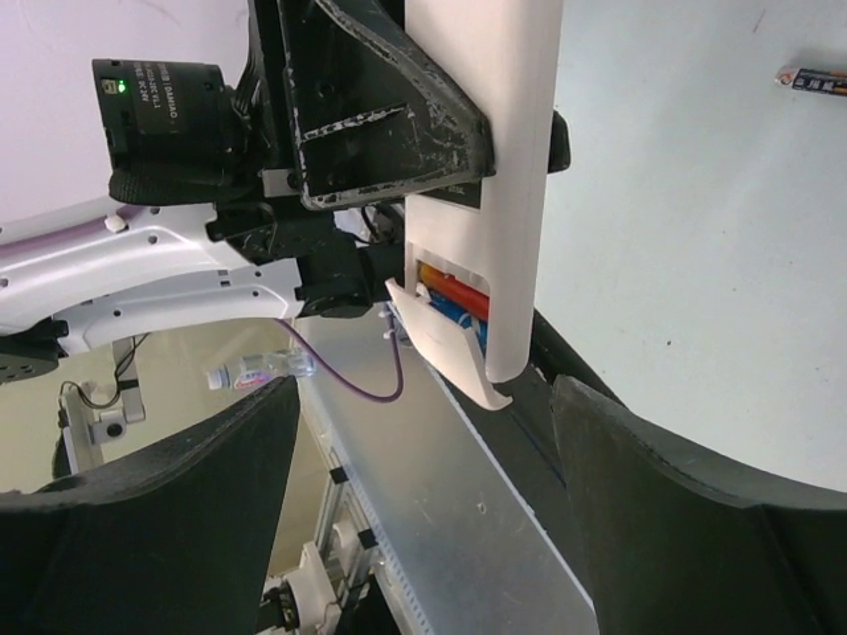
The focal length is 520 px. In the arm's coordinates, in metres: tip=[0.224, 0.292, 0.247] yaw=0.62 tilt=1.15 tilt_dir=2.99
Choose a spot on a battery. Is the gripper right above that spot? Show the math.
Battery: pixel (810, 80)
Going straight down, the gripper lands at: (457, 373)
Offset right in the picture ≈ -0.005 m (measured parallel to the ground, though from here the point appears right of the landing spot)
Offset up in the picture ≈ 0.109 m
Picture right, in the arm's axes = (cos(yaw), sin(yaw)) = (cos(0.62), sin(0.62)) = (0.814, 0.581)
Picture up, in the arm's axes = (-sin(yaw), cos(yaw)) = (-0.581, 0.814)
Move = offset right · picture right + offset up · picture up = -0.005 · (0.814, 0.581) + 0.109 · (-0.581, 0.814) = (-0.067, 0.086) m
Target = tip + move = (0.224, 0.292) + (-0.067, 0.086) = (0.157, 0.378) m
Length of the move = √((-0.067)² + 0.086²) = 0.109 m
Lined up (within 0.02 m)? 0.109 ≥ 0.02, so no
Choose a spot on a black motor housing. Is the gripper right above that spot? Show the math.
Black motor housing: pixel (166, 113)
Going straight down, the gripper lands at: (457, 373)
Offset right in the picture ≈ -0.142 m
Offset up in the picture ≈ 0.092 m
Picture right, in the arm's axes = (cos(yaw), sin(yaw)) = (cos(0.62), sin(0.62)) = (0.814, 0.581)
Picture up, in the arm's axes = (-sin(yaw), cos(yaw)) = (-0.581, 0.814)
Move = offset right · picture right + offset up · picture up = -0.142 · (0.814, 0.581) + 0.092 · (-0.581, 0.814) = (-0.169, -0.008) m
Target = tip + move = (0.224, 0.292) + (-0.169, -0.008) = (0.055, 0.284) m
Length of the move = √((-0.169)² + (-0.008)²) = 0.169 m
Lined up (within 0.02 m)? 0.169 ≥ 0.02, so no
